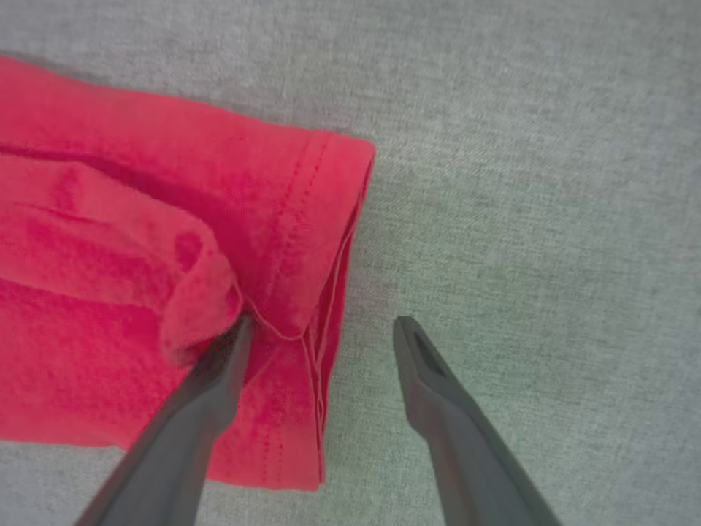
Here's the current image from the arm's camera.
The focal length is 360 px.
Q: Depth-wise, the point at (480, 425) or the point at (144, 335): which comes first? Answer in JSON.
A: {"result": "point at (480, 425)"}
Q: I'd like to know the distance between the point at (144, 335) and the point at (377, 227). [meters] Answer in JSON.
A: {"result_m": 0.077}
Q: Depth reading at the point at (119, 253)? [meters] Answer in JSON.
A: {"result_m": 0.097}
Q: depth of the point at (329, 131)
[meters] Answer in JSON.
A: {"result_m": 0.094}
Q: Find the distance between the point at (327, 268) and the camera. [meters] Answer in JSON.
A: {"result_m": 0.096}
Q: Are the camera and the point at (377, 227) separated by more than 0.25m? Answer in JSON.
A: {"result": false}
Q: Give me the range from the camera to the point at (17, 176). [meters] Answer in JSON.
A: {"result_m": 0.091}
